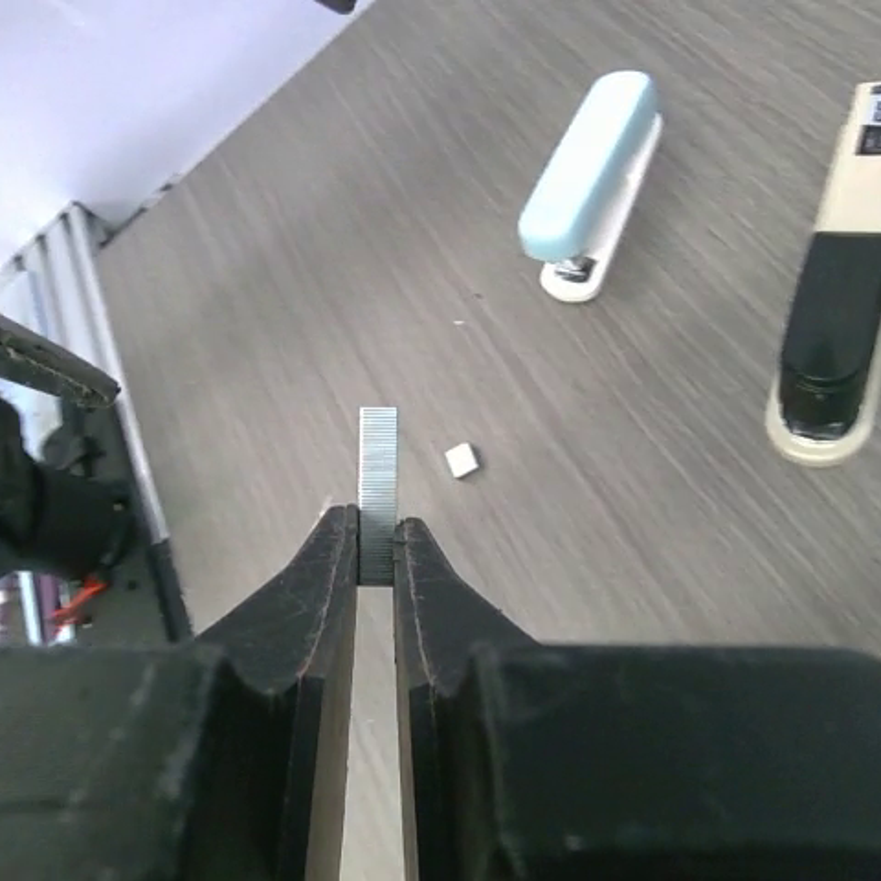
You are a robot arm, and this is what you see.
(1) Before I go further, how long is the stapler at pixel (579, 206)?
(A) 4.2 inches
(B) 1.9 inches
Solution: A
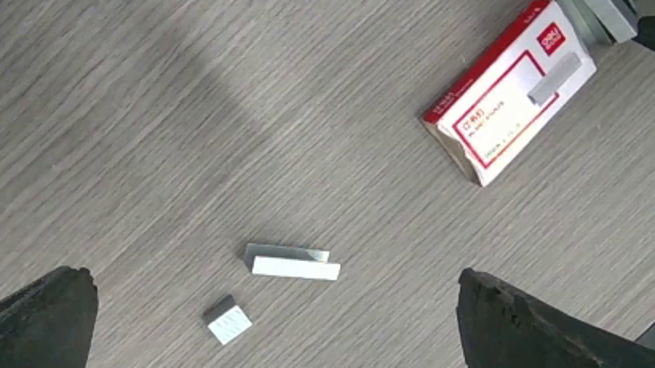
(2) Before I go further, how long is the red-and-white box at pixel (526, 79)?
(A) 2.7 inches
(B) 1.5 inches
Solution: A
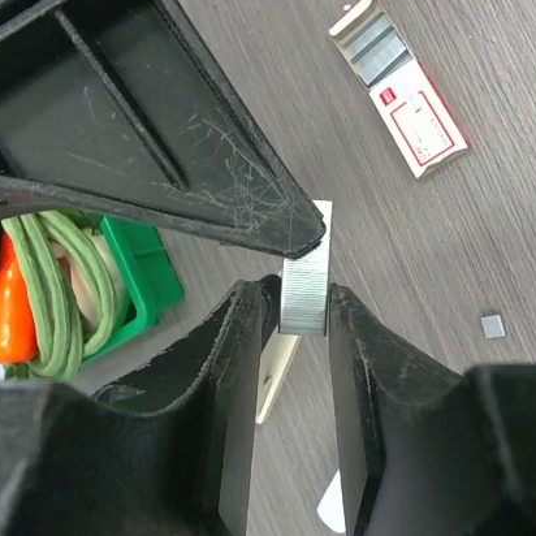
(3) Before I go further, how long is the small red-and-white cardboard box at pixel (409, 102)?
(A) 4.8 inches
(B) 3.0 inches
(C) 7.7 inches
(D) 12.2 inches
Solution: A
